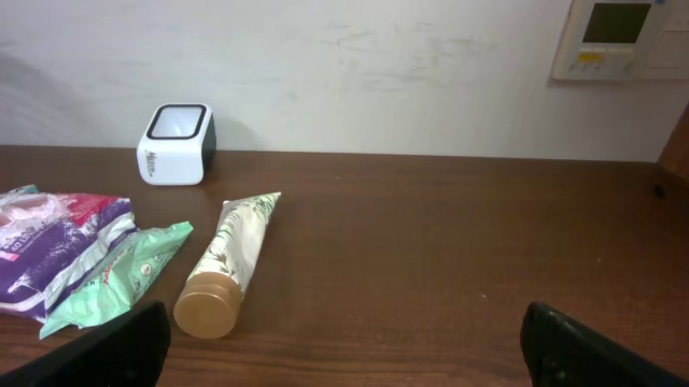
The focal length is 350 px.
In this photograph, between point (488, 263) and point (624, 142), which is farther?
point (624, 142)

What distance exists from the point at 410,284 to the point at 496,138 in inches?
15.27

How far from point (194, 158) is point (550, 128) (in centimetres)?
58.8

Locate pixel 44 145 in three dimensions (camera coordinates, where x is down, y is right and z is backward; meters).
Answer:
(-0.085, -0.539, -0.628)

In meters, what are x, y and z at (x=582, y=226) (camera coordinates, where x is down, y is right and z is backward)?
(0.044, 0.313, -0.448)

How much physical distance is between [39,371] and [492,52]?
2.029 feet

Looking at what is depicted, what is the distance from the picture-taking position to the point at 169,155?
486 millimetres

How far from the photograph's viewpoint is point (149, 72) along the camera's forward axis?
0.568 metres

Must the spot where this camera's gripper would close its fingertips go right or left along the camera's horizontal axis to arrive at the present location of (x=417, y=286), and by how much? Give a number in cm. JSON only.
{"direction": "right", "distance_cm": 7.5}

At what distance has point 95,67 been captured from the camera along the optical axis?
564 mm

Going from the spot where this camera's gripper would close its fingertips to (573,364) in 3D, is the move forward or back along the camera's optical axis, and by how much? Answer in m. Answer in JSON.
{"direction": "back", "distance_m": 0.021}

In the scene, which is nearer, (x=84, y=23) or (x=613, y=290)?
(x=613, y=290)

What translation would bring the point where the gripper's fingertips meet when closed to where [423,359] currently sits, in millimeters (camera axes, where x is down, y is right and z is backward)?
(98, 65, -180)

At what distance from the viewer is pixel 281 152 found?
63.4 cm

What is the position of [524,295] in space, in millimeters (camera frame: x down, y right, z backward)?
(100, 178, -338)

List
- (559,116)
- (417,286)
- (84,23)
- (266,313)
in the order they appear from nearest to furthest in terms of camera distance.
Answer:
(266,313) < (417,286) < (84,23) < (559,116)

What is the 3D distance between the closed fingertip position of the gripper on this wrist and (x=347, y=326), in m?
0.221

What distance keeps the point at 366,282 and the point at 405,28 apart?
39.2 centimetres

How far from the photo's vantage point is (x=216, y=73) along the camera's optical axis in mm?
568

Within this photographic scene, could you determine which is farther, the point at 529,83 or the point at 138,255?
the point at 529,83

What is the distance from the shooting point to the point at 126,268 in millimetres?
301

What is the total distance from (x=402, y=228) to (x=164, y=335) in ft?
1.177

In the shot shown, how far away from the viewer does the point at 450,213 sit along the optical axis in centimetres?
46.4

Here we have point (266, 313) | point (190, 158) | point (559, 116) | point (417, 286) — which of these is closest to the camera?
point (266, 313)

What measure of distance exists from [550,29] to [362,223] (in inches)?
16.49

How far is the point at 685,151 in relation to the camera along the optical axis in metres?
0.592

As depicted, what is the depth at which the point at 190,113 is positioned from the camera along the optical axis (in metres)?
0.539
